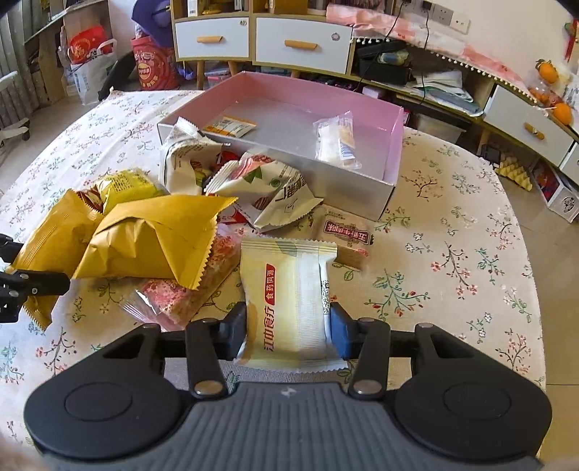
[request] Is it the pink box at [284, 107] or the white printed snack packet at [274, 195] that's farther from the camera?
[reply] The farther one is the pink box.
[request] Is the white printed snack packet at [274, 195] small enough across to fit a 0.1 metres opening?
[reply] Yes.
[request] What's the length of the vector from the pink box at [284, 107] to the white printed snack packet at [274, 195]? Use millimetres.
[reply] About 239 millimetres apart.
